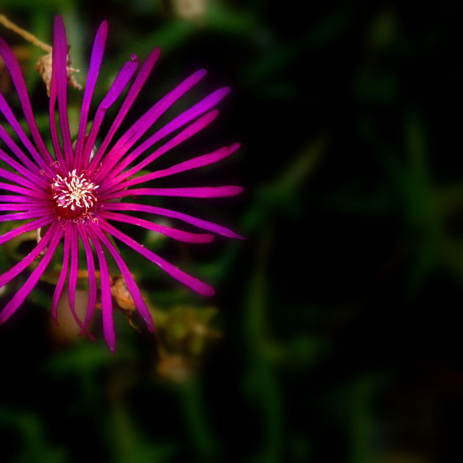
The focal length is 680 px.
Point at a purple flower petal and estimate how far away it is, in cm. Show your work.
Position in the image: (62, 85)
Edges: (56, 14), (66, 164)
Size in the image = sqrt((66 - 56)^2 + (164 - 14)^2) = 150 px
Actual size ≈ 1.9 cm
Depth = focal length * actual size / size in the image = 680 * 1.9 / 150 = 8.6 cm
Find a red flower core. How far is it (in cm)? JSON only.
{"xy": [73, 196], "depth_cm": 10.1}
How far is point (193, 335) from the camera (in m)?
0.098
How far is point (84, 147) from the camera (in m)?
0.096
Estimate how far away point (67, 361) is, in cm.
12.6
